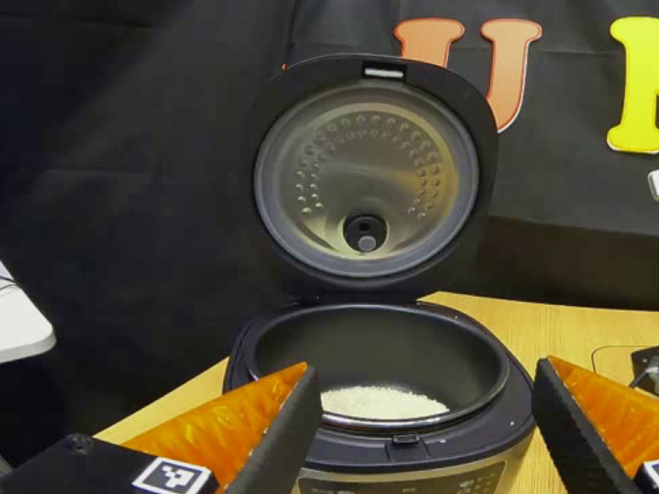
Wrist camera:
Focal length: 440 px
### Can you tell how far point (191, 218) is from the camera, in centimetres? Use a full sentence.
The distance between the lens and point (191, 218) is 91.4 cm.

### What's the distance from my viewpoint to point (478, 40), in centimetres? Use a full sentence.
Measured from the camera, point (478, 40) is 71.5 cm away.

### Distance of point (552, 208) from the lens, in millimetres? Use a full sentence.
The camera is separated from point (552, 208) by 696 mm.

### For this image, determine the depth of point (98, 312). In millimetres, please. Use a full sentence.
Point (98, 312) lies at roughly 844 mm from the camera.

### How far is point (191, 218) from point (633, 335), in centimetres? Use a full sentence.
From point (191, 218) to point (633, 335) it is 88.3 cm.

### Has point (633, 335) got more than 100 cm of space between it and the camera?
no

